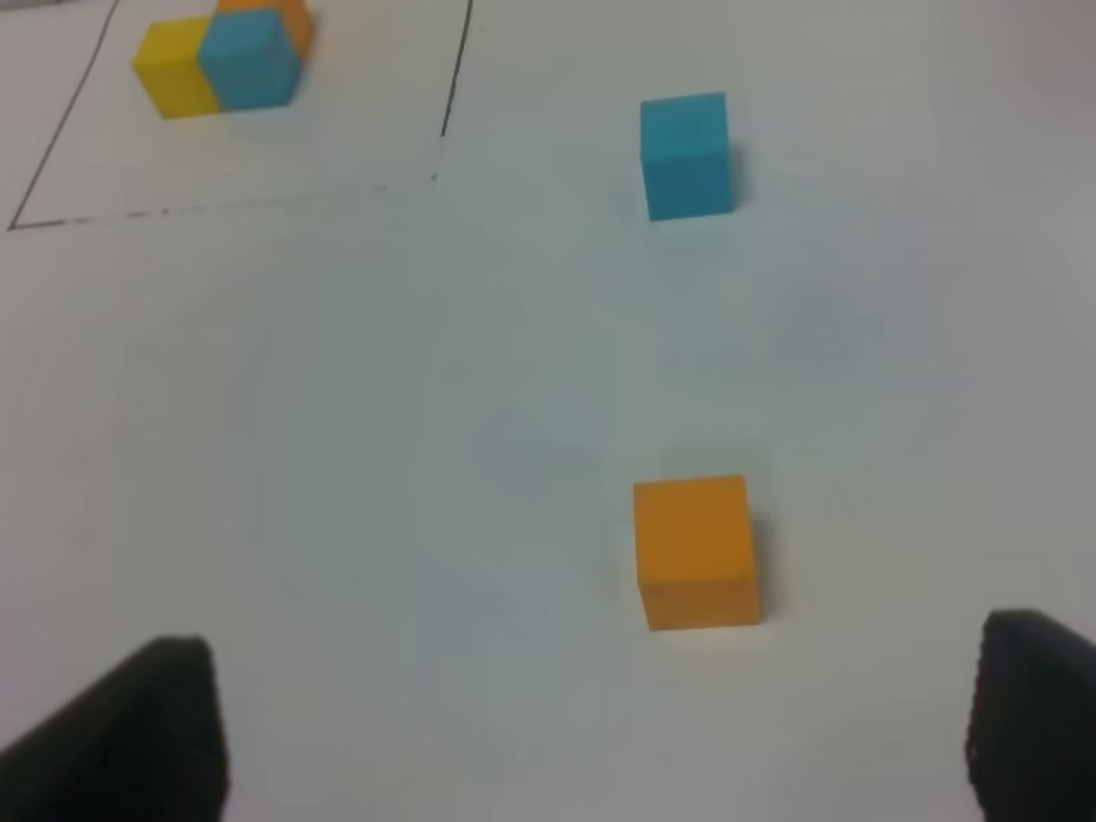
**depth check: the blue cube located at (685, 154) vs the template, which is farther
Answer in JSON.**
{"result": "template"}

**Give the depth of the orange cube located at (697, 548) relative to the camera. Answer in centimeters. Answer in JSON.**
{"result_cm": 35.4}

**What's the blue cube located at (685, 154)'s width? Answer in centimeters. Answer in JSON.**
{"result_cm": 4.0}

